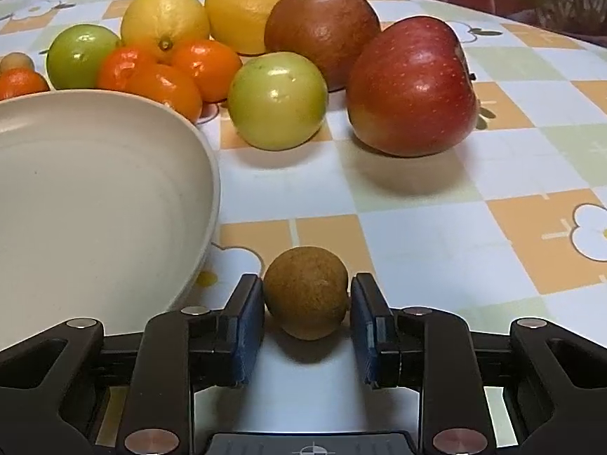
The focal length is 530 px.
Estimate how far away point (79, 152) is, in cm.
24.1
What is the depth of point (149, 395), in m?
0.068
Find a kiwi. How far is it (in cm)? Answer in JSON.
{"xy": [305, 278], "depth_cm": 13.7}
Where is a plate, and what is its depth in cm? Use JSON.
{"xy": [36, 212], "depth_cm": 21.1}
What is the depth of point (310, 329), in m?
0.138
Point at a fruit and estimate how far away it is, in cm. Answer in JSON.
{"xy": [410, 95], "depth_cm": 20.7}
